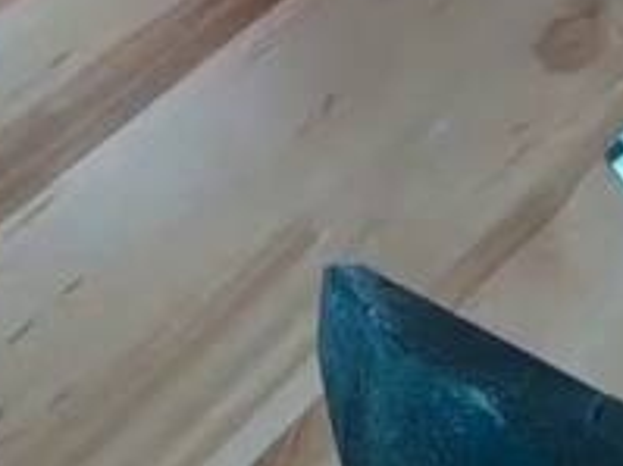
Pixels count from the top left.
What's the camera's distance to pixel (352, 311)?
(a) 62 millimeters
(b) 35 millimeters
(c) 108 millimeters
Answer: (c) 108 millimeters
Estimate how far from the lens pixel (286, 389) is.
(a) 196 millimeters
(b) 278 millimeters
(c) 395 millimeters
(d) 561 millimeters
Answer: (b) 278 millimeters
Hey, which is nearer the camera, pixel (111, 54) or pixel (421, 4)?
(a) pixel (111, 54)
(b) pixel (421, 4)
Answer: (a) pixel (111, 54)
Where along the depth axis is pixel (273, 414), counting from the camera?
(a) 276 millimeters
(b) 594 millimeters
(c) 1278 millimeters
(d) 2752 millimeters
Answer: (a) 276 millimeters
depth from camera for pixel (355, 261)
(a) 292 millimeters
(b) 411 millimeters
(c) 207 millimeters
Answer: (a) 292 millimeters
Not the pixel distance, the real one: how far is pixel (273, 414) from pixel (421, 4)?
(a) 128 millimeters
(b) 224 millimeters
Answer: (a) 128 millimeters
